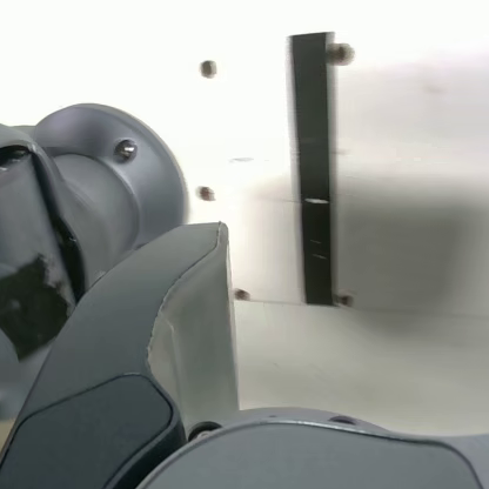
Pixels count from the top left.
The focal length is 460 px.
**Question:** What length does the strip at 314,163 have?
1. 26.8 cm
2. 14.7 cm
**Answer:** 2.

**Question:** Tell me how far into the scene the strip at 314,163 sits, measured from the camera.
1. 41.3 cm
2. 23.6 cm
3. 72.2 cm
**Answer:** 2.

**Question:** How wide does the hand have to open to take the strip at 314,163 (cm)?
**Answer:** 1.7 cm

